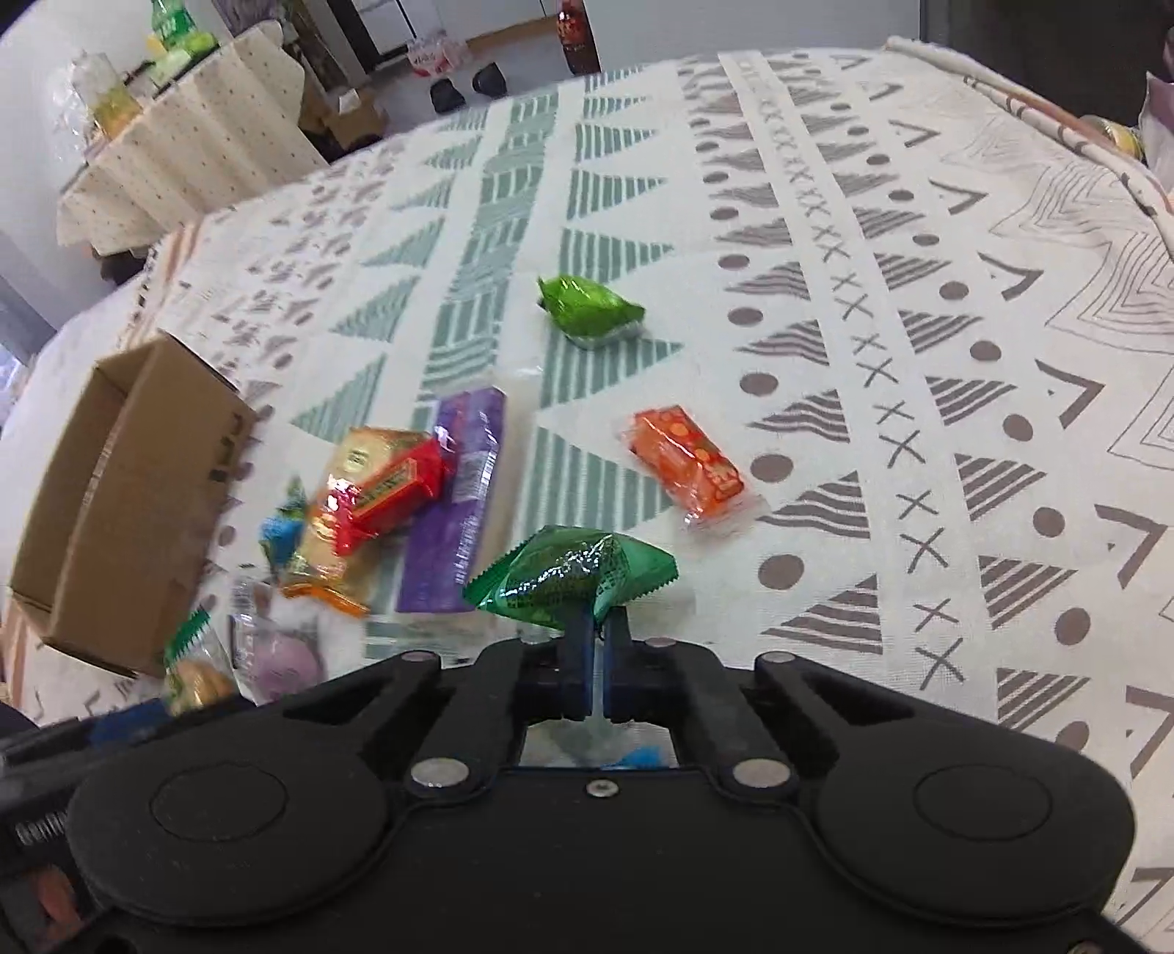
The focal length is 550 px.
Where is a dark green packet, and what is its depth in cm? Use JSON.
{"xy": [588, 312], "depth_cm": 26.6}
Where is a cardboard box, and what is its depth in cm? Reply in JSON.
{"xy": [132, 494], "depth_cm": 23.1}
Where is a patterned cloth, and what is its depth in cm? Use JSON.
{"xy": [907, 303], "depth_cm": 25.1}
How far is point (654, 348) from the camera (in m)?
0.28
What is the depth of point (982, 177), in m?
0.28
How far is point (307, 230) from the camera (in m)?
0.50
